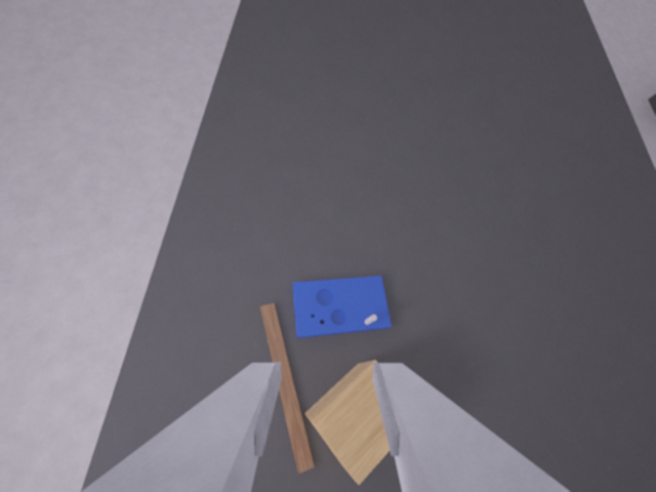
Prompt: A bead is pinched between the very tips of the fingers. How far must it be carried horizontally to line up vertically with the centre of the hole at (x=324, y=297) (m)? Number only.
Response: 0.118

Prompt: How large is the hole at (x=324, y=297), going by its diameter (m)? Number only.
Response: 0.025

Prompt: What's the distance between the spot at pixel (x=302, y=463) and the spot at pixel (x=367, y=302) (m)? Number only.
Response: 0.215

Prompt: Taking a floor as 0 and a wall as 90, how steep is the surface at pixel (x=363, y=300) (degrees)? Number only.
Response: 0

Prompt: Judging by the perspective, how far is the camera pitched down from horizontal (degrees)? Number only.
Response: 65

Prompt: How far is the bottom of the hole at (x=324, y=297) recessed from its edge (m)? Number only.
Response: 0.004

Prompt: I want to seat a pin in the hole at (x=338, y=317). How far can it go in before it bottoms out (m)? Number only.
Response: 0.006

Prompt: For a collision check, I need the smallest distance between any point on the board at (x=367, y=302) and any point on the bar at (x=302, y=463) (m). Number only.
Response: 0.020

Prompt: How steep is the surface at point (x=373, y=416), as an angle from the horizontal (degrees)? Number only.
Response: 0

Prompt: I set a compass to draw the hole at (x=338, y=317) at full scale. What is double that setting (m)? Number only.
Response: 0.022

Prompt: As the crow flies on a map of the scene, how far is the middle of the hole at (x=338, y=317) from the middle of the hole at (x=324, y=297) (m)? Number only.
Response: 0.034

